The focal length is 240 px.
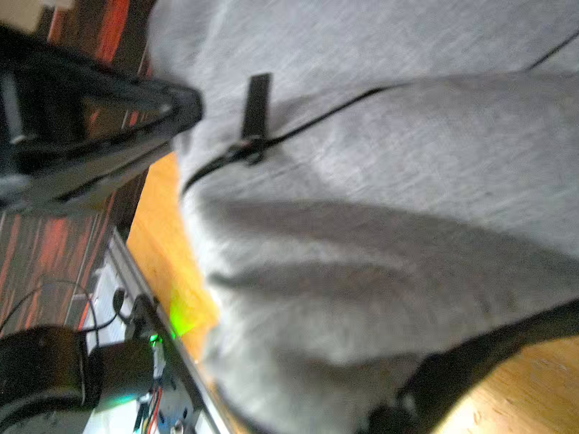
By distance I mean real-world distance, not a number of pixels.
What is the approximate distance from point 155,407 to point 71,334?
0.120 metres

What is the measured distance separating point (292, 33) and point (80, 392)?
0.318m

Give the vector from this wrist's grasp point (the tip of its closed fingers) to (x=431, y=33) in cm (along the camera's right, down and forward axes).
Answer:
(5.4, -12.0, 0.1)

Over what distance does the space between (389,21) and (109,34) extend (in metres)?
0.525

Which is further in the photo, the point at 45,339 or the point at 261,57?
the point at 45,339

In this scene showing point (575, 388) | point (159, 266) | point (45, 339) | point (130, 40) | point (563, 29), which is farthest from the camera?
point (130, 40)

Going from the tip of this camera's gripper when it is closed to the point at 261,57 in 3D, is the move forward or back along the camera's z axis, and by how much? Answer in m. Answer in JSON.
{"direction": "forward", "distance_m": 0.036}

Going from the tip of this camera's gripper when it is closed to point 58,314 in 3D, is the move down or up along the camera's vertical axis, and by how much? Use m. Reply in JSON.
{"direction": "down", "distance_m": 0.141}

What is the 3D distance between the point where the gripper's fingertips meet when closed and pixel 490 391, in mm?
108

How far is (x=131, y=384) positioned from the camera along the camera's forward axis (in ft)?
0.890

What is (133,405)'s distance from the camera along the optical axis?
12.70 inches

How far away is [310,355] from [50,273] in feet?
2.083

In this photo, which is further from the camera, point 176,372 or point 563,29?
point 176,372

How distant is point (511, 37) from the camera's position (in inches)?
3.41

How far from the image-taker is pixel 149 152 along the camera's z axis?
13.0 centimetres

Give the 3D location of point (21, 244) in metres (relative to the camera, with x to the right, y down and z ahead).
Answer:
(-0.480, 0.045, 0.453)

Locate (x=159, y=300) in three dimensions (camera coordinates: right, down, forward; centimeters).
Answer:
(-18.7, 11.2, 35.9)

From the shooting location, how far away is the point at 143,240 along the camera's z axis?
0.427 meters

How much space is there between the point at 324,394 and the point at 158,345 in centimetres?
30.9

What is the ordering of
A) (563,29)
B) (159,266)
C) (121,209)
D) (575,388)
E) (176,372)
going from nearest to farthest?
1. (563,29)
2. (575,388)
3. (176,372)
4. (159,266)
5. (121,209)

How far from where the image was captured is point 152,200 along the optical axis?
1.397 feet

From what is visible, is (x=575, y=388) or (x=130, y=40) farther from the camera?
(x=130, y=40)

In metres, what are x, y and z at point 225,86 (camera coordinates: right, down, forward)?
(-0.034, -0.065, 0.131)

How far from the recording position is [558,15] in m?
0.082

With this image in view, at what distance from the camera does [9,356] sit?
20.3cm

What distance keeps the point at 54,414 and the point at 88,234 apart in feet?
1.281

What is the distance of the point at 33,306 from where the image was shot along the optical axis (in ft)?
1.639
